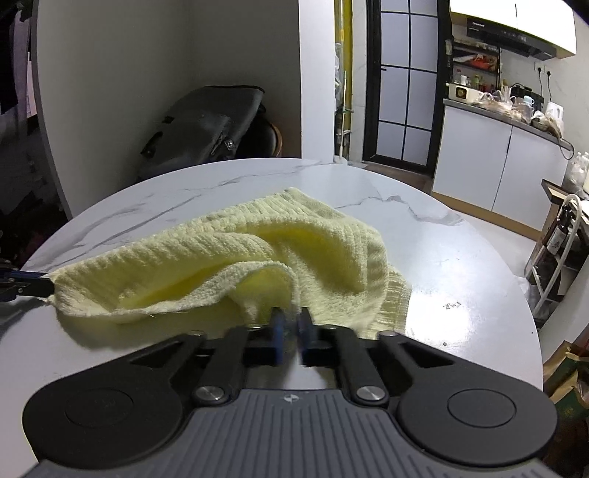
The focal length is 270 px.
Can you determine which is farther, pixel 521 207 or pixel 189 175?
pixel 521 207

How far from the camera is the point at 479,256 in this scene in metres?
0.234

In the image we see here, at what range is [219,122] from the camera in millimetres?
703

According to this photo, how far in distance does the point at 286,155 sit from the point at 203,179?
1.752 feet

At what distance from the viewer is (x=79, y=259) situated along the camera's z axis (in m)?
0.242

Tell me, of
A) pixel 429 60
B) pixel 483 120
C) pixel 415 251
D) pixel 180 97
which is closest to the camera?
pixel 415 251

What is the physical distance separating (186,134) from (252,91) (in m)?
0.235

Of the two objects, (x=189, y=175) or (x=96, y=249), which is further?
(x=189, y=175)

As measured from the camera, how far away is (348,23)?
1.767 m

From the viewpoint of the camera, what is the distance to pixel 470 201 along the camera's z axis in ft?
5.420

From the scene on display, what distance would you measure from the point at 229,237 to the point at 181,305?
0.052 meters

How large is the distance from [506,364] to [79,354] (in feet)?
1.008

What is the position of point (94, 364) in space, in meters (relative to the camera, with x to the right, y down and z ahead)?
(-0.137, 0.080, 0.140)

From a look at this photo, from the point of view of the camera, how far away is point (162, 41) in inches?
27.09

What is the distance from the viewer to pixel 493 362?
139mm

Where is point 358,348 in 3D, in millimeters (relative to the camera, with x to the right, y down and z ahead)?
(21, 31, 80)

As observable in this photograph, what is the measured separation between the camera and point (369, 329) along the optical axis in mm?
147

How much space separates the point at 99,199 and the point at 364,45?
2.350 m

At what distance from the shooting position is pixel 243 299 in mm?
152

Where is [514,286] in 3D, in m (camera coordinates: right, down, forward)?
(0.213, 0.036, 0.195)

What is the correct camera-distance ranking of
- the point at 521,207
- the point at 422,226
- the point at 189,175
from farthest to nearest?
the point at 521,207
the point at 189,175
the point at 422,226

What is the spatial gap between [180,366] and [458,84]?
2.092 metres

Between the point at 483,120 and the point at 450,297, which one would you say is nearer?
the point at 450,297
